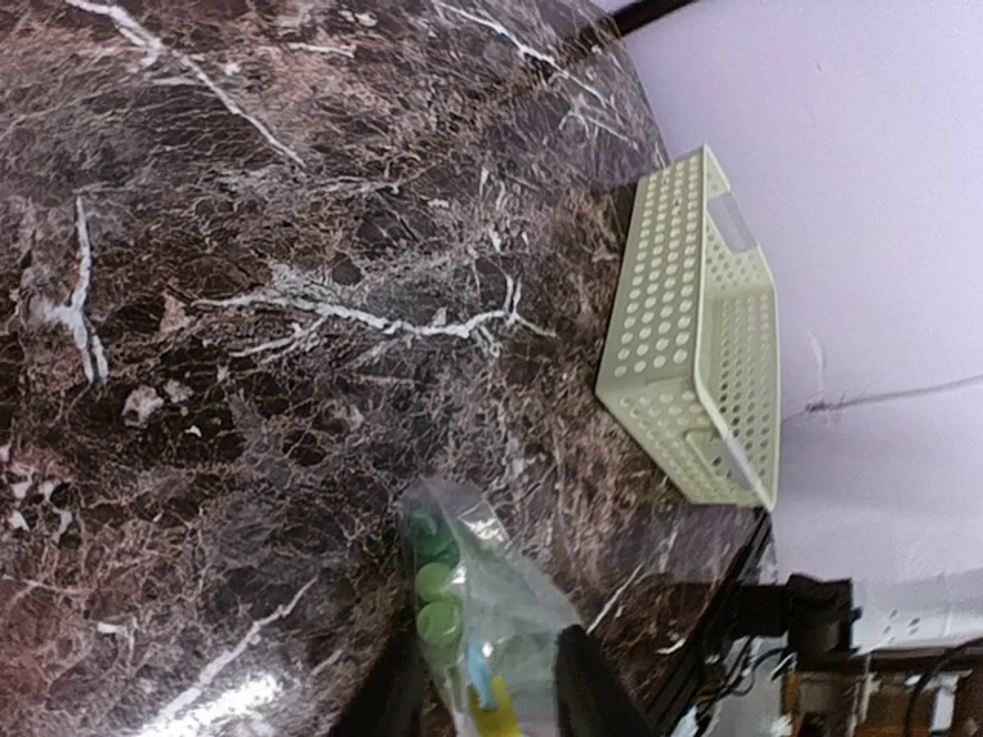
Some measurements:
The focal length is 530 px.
**Question:** sideways offset the pale green slotted basket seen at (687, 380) vs gripper
No need to be exact.
**Answer:** right by 5 in

**Question:** How far in the gripper's pointing direction does the pale green slotted basket lie beyond the fingertips? No need to be exact.
**Answer:** about 8 in

